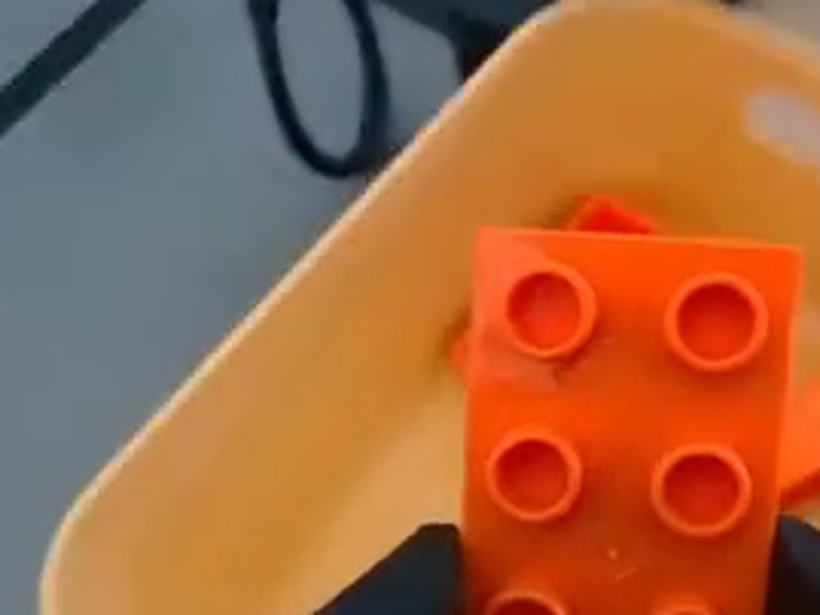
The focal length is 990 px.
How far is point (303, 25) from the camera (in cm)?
128.6
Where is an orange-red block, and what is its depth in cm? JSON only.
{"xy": [629, 327], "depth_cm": 9.2}
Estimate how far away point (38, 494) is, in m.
1.179
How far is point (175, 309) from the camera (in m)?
1.266
